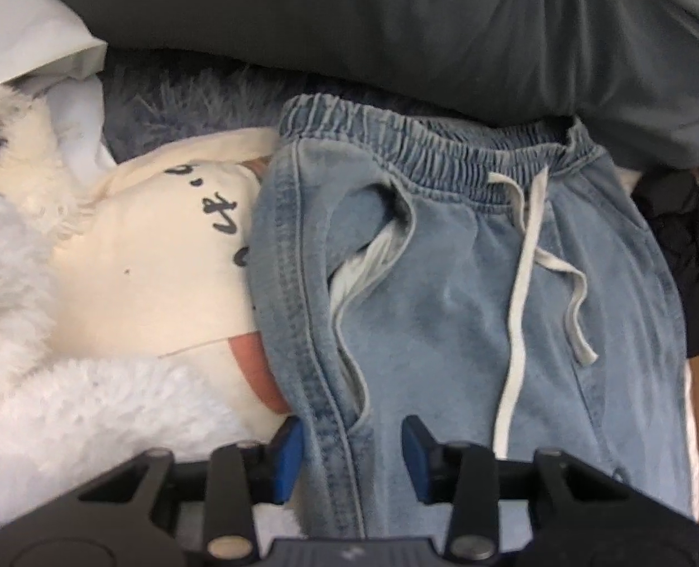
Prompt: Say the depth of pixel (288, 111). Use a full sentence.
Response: The photo places pixel (288, 111) at a depth of 202 mm.

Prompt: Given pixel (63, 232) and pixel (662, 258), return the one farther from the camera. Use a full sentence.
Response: Ranking pixel (63, 232) and pixel (662, 258) by depth, the farther comes out as pixel (662, 258).

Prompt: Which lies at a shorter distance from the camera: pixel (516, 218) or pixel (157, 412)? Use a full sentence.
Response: Comparing pixel (516, 218) with pixel (157, 412), the nearer to the camera is pixel (157, 412).

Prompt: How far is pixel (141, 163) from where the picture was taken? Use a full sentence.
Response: From where the picture was taken, pixel (141, 163) is about 172 mm away.

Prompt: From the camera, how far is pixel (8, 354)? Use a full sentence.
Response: The camera sees pixel (8, 354) at a depth of 73 mm.

